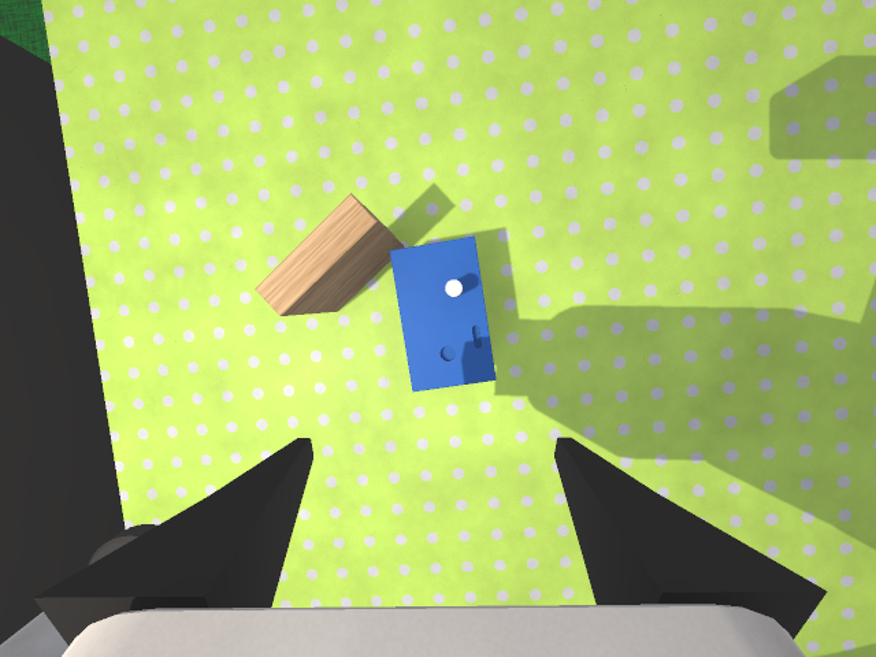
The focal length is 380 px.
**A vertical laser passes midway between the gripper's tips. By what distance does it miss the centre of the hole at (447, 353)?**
17 mm.

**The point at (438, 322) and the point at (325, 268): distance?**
80 mm.

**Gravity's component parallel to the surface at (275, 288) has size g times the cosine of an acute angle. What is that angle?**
90 deg.

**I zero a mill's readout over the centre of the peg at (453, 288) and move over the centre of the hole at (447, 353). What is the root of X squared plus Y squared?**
42 mm.

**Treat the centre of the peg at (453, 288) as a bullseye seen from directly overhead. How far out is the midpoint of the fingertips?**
59 mm.

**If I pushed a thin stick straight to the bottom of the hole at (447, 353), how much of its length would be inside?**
4 mm.

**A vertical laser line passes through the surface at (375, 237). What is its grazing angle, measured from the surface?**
0 deg.

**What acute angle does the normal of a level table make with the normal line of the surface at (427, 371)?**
0 deg.

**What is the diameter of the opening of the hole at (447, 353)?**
10 mm.

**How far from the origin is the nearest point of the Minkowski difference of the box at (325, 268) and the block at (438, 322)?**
6 mm.

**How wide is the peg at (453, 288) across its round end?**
10 mm.

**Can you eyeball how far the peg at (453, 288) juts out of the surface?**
22 mm.

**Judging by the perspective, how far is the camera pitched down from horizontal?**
84 deg.

